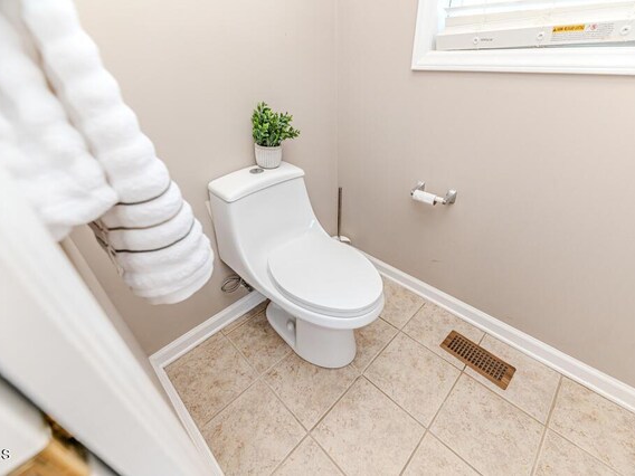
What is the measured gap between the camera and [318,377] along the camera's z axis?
4.15ft

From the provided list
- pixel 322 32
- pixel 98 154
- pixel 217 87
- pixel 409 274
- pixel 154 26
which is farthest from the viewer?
pixel 409 274

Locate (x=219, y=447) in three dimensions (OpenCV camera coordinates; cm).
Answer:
(-34, 72, 106)

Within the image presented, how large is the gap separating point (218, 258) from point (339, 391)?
0.75 meters

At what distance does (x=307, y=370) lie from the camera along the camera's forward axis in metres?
1.29

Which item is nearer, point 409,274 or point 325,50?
point 325,50

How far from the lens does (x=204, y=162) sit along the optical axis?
116 centimetres

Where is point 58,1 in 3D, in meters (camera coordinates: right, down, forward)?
(-0.23, -0.21, 0.27)

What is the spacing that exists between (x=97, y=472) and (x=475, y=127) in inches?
52.8

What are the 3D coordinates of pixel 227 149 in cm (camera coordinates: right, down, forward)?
(-35, -35, 120)

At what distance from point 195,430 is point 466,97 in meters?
1.56

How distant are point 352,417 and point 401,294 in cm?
71

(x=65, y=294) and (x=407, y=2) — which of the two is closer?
(x=65, y=294)

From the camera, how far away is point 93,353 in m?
0.25

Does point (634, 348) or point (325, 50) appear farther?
point (325, 50)

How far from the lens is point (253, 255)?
1.23 metres

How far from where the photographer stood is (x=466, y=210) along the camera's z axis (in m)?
1.28

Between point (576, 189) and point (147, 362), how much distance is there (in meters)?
1.53

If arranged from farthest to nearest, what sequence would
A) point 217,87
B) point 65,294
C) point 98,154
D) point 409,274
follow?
point 409,274, point 217,87, point 98,154, point 65,294

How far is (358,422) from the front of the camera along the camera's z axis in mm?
1107

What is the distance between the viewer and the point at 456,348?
4.42 ft

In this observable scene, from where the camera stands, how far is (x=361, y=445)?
1046 mm

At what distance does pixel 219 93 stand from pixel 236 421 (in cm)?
120
